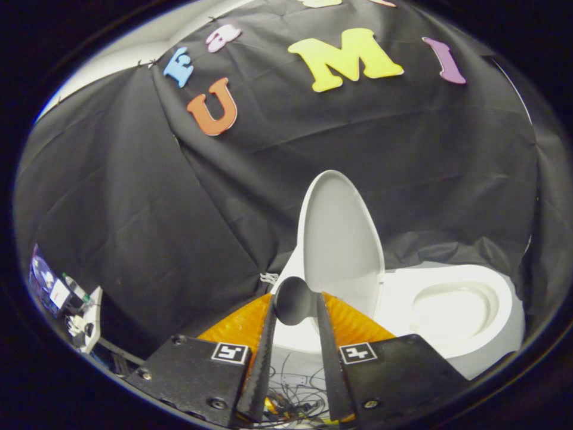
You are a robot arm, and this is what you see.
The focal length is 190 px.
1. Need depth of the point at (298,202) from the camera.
Looks like 1.100 m.
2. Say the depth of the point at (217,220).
I'd say 1.190 m.
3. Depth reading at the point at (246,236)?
The point at (246,236) sits about 1.287 m away.
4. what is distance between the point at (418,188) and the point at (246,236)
They're about 1.104 m apart.
